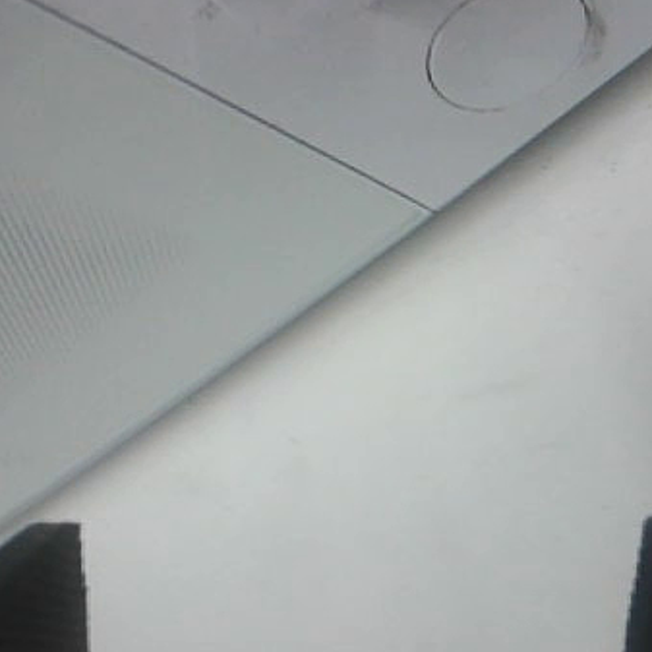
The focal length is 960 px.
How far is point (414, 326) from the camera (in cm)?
26.1
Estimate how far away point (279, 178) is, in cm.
24.1
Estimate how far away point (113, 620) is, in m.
0.308
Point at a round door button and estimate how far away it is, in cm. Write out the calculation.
Position in the image: (509, 41)
Edge pixels: (432, 75), (584, 12)
Apparent size = √((584 - 432)² + (75 - 12)²) = 165 px
Physical size ≈ 3.5 cm
Depth = focal length × physical size / apparent size = 960 × 3.5 / 165 = 20.4 cm
